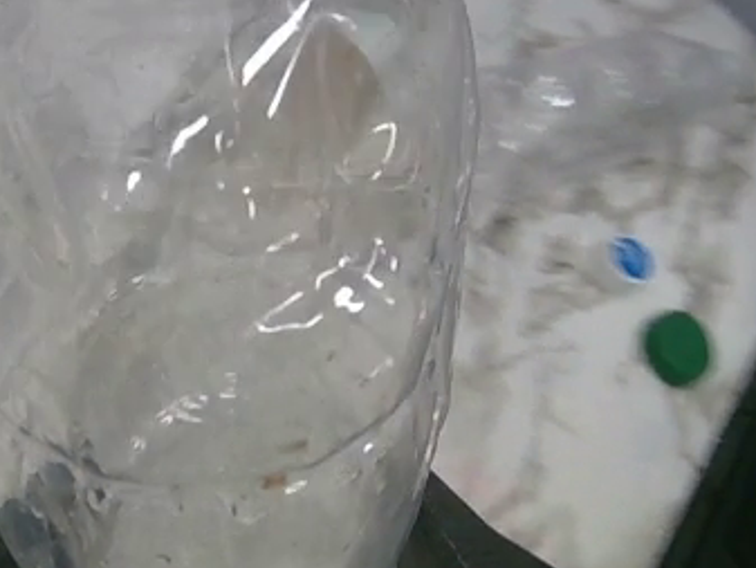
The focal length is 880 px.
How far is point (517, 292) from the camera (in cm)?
43.9
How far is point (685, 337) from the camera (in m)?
0.46
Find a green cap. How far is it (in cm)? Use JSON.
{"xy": [676, 342], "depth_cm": 45.5}
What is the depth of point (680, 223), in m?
0.50
